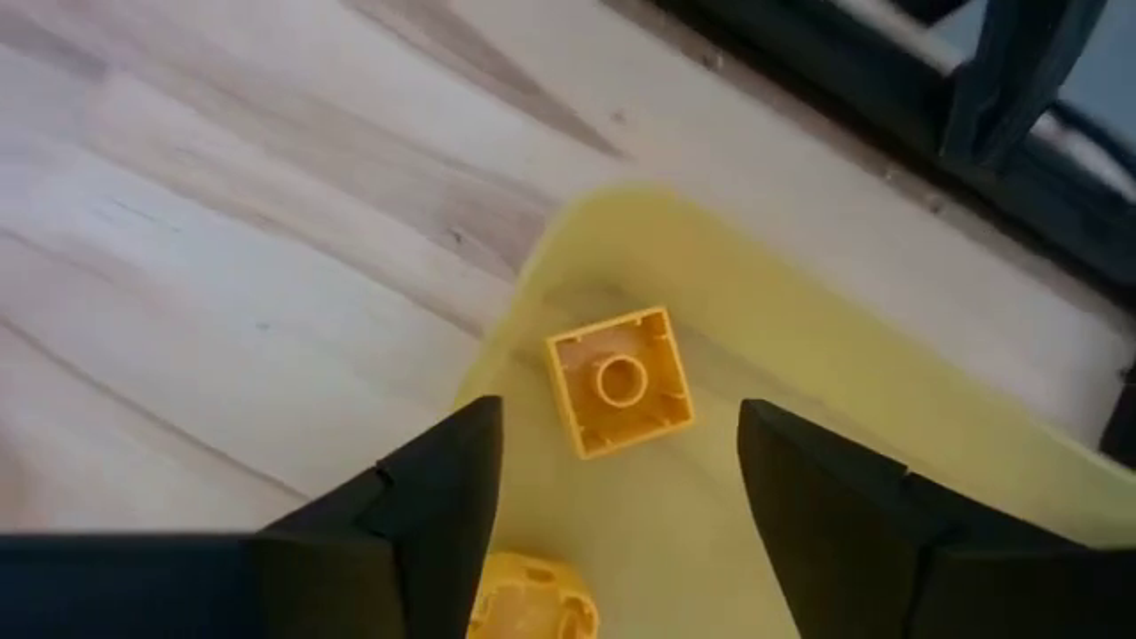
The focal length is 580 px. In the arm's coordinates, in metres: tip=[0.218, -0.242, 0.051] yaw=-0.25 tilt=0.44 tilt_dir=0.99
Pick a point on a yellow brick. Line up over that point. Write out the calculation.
Yellow brick: pixel (618, 384)
Going straight down, the gripper lands at: (582, 402)
Error right in the image ≈ 0.009 m
Error up in the image ≈ 0.004 m
Image right, in the arm's axes = (cos(yaw), sin(yaw)) = (cos(-0.25), sin(-0.25)) = (0.969, -0.247)
Image up, in the arm's axes = (-sin(yaw), cos(yaw)) = (0.247, 0.969)
Move = error right · image right + error up · image up = 0.009 · (0.969, -0.247) + 0.004 · (0.247, 0.969) = (0.010, 0.002) m
Target = tip + move = (0.218, -0.242) + (0.010, 0.002) = (0.228, -0.240) m
Length of the move = √(0.010² + 0.002²) = 0.010 m
Lined up before moving (within 0.02 m)? 0.010 < 0.02, so yes
